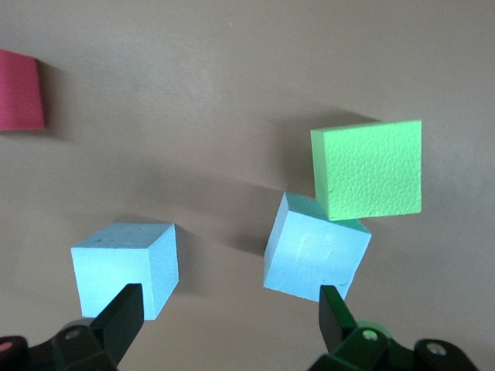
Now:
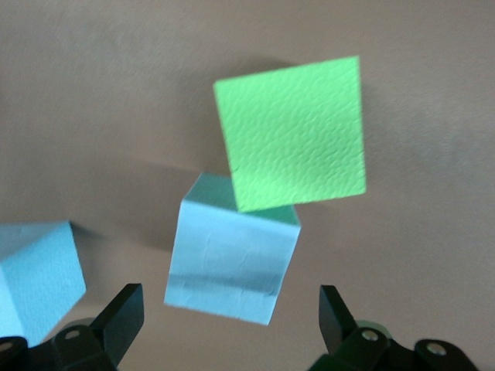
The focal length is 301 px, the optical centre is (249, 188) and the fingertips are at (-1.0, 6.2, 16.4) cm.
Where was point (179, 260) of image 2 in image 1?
[279, 254]
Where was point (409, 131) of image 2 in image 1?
[447, 168]
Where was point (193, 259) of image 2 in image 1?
[291, 254]
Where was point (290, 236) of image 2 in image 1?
[363, 241]
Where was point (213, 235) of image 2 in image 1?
[308, 236]
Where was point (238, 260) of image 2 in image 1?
[324, 257]
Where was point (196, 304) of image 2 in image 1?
[287, 289]
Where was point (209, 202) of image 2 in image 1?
[306, 212]
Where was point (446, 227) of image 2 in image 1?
[474, 245]
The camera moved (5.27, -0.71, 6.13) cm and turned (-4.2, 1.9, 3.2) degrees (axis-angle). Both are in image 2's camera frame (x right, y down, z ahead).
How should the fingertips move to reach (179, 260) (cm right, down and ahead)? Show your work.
In image 1: (279, 254)
Lens distortion: small
Without the rotation = (279, 254) rotated by (4.2, -1.9, -3.2) degrees = (272, 230)
Shift in x = 272 - 179 = 93 px
Pixels from centre = 272 - 249 = 23 px
Depth = (focal length * move right - pixels from centre * move ahead) / shift = (301 * 5.27 - 23 * 6.13) / 93 = (1586.27 - 140.99) / 93 = 1445.28 / 93 = 15.5 cm
Right of the camera = (x - centre x) * depth / focal length = (179 - 249) * 15.5 / 301 = -3.6 cm
Down from the camera = (y - centre y) * depth / focal length = (260 - 188) * 15.5 / 301 = 3.7 cm
From the fingertips = (right, down, depth) - fingertips = (-3.6, 3.7, 15.5) - (-1.0, 6.2, 16.4) = (-2.6, -2.5, -0.9) cm
Would closing now pinch that exact spot? no
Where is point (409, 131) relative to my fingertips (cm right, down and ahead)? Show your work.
In image 1: (447, 168)
Lens distortion: small
Without the rotation = (447, 168) rotated by (4.2, -1.9, -3.2) degrees = (433, 136)
Shift in x = 433 - 409 = 24 px
Pixels from centre = 433 - 249 = 184 px
Depth = (focal length * move right - pixels from centre * move ahead) / shift = (301 * 5.27 - 184 * 6.13) / 24 = (1586.27 - 1127.92) / 24 = 458.35 / 24 = 19.1 cm
Right of the camera = (x - centre x) * depth / focal length = (409 - 249) * 19.1 / 301 = 10.2 cm
Down from the camera = (y - centre y) * depth / focal length = (131 - 188) * 19.1 / 301 = -3.6 cm
From the fingertips = (right, down, depth) - fingertips = (10.2, -3.6, 19.1) - (-1.0, 6.2, 16.4) = (11.2, -9.8, 2.7) cm
Would closing now pinch that exact spot? no
